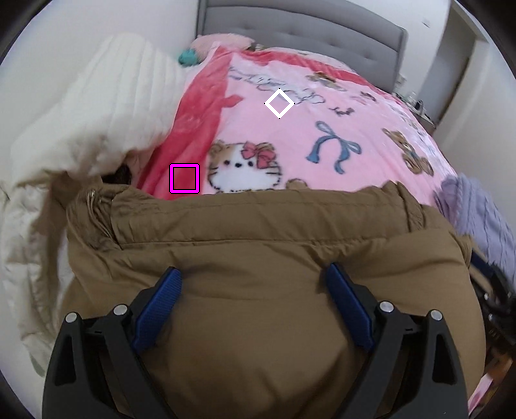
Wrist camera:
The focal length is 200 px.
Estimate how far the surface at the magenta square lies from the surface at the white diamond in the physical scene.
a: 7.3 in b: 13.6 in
b: 13.6 in
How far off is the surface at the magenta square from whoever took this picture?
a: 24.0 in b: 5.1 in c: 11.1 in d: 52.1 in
c: 11.1 in
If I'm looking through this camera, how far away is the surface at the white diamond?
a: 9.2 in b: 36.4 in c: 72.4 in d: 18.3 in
d: 18.3 in
